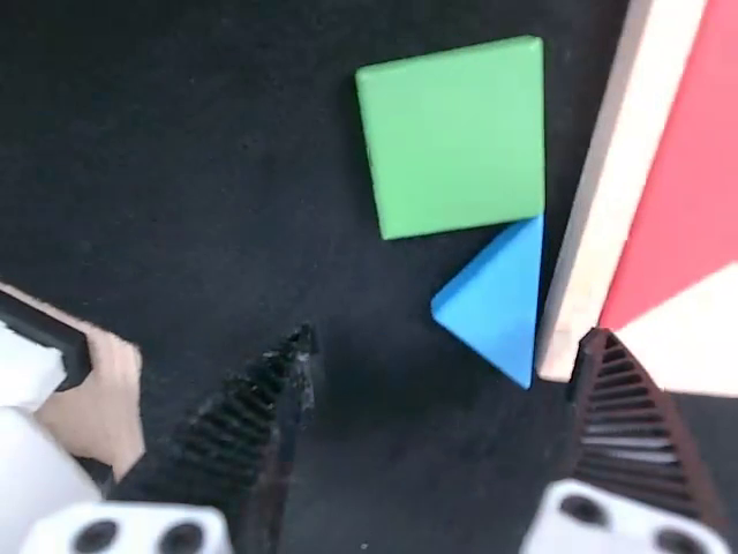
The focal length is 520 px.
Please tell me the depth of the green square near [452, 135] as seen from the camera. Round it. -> 11 centimetres.
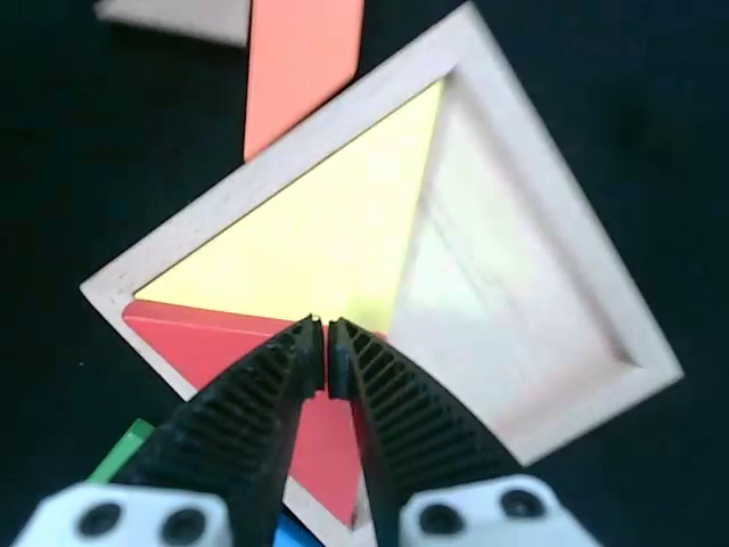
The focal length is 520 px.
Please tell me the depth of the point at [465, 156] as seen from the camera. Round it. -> 14 centimetres.
